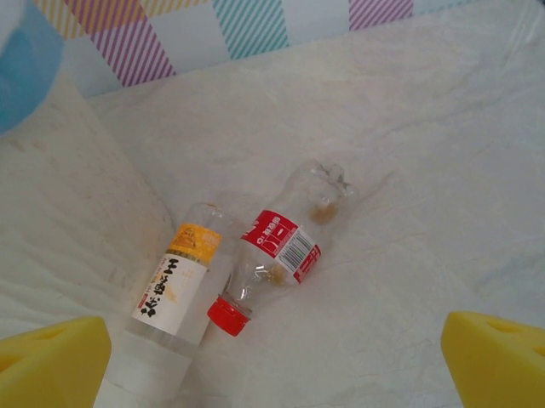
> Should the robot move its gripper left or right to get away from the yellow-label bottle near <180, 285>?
Right.
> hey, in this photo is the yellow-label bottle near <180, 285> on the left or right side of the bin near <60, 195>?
Right.
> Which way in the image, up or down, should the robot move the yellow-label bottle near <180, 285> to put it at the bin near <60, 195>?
Up.
